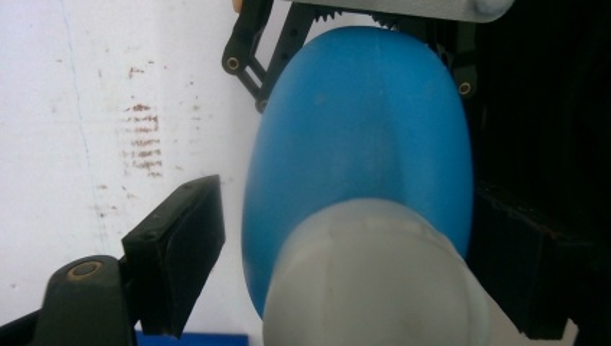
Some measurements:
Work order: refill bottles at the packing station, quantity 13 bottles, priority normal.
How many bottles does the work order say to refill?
13 bottles
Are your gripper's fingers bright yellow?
No, they are black.
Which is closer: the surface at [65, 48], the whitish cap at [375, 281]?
whitish cap at [375, 281]
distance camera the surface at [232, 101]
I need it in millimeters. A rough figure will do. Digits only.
314
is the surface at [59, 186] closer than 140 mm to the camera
Nope.
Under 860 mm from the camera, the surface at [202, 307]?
Yep.
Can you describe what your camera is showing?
A blue bottle with a whitish cap sits between the black fingers of a gripper, above a pale surface with some reddish-brown marks.
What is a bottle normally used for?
Holding liquids
